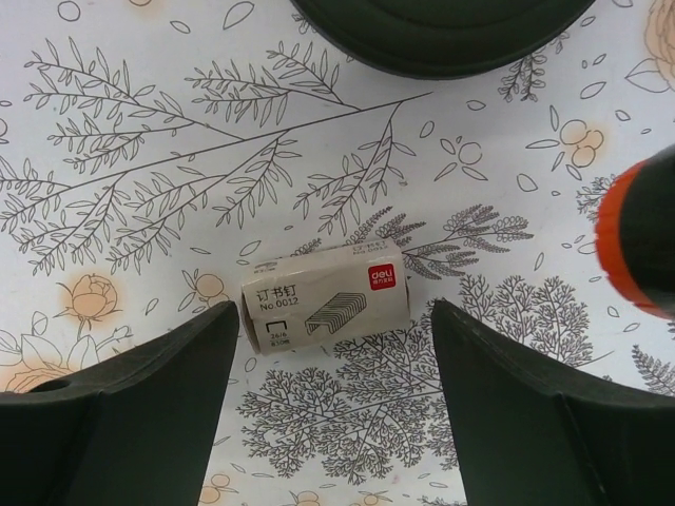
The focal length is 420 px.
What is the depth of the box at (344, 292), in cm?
14.3
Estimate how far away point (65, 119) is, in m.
0.134
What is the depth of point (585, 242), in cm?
15.7
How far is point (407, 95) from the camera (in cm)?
13.6
